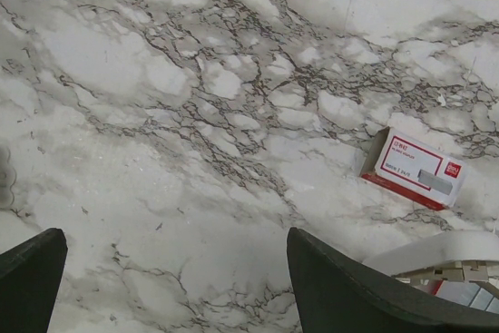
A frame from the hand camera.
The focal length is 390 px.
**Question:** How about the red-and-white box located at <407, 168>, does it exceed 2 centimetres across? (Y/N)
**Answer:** Y

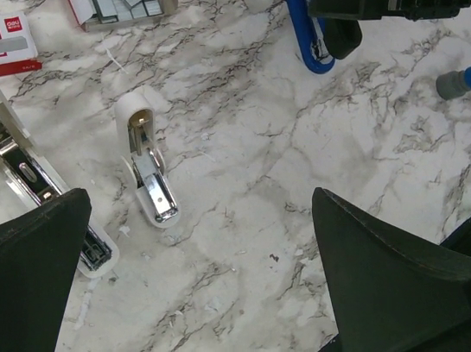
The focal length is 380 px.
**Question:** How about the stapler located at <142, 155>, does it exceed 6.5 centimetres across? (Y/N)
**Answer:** N

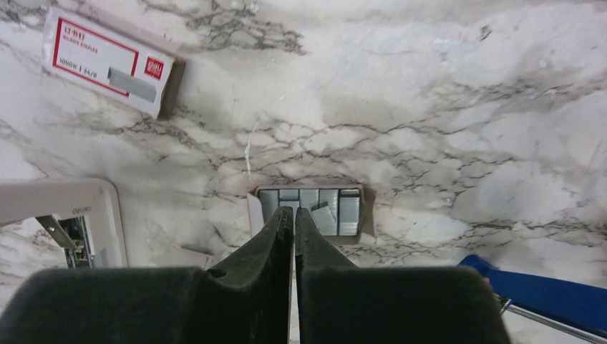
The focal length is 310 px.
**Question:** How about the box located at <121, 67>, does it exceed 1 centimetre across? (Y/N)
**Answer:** Y

